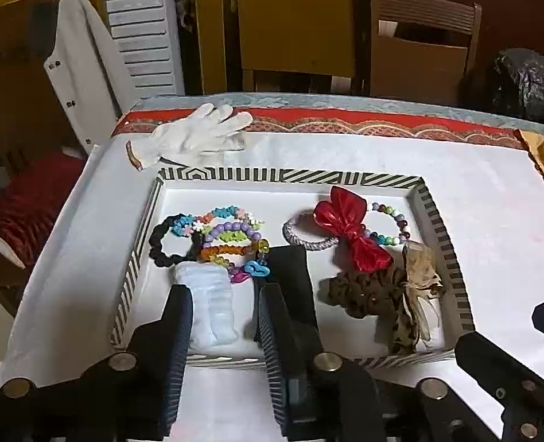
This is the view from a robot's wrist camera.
Could you work out the distance between the leopard bow at 417,296 and the red bow at 351,227? Round it. Write numbers in words.
eleven centimetres
From the camera's point of view, is the red-cushioned stool at 26,203 or the striped-rim tray at 433,222 farther away?
the red-cushioned stool
What's farther from the viewpoint: the white glove at 195,132 or the spot at 321,371?
the white glove at 195,132
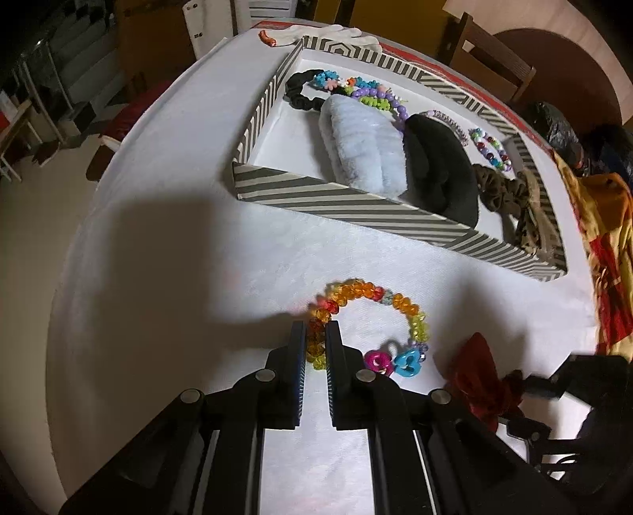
Could you work out the distance between the white table at 158,277 and the spot at 318,382? Round it. Write numbers in words.
eleven centimetres
What's farther from the viewpoint: the spot at 138,356 or the spot at 133,137?
the spot at 133,137
